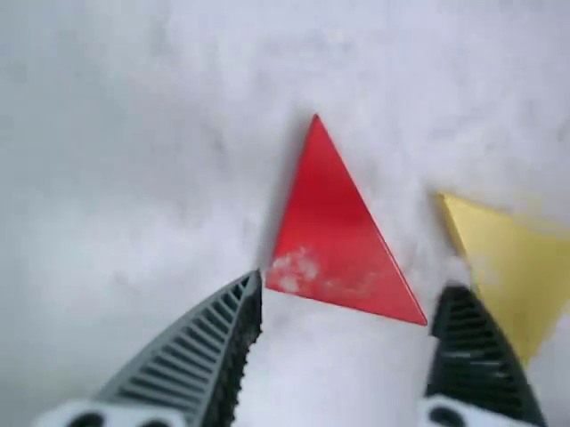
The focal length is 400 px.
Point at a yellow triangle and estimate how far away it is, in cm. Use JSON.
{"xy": [519, 264], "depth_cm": 16.0}
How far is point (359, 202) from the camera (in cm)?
14.9
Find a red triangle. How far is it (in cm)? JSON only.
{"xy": [333, 258], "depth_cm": 15.4}
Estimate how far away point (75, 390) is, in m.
0.176
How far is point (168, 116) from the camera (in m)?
0.142
